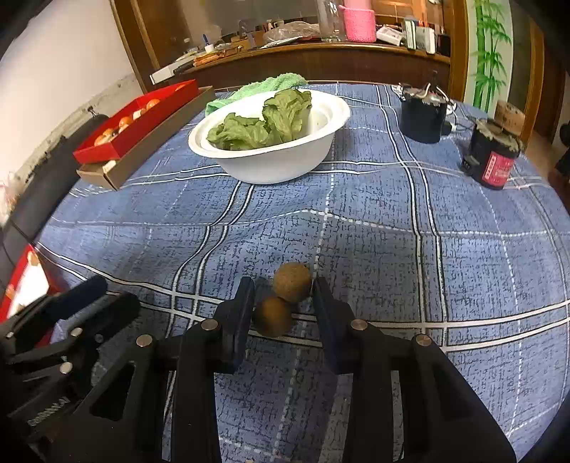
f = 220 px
the dark cup near (422, 118) distance from viewpoint ... 18 cm
the blue plaid cloth near (374, 221) distance from viewpoint ... 15 cm
the point at (357, 133) distance from viewpoint ... 23 cm
the point at (450, 131) distance from viewpoint ... 20 cm
the point at (175, 308) distance from viewpoint ... 13 cm
